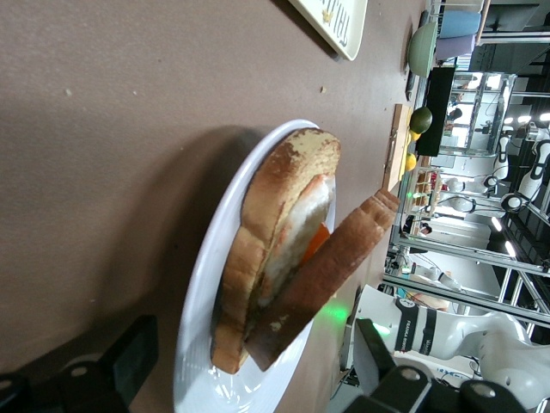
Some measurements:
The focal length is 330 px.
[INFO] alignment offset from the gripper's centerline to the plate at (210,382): 2.8 cm to the left; 3.9 cm down
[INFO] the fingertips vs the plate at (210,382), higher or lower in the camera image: higher
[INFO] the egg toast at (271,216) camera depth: 15.7 cm
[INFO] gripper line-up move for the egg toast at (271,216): 0.7 cm to the right; 6.0 cm up
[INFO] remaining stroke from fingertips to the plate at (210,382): 2.3 cm
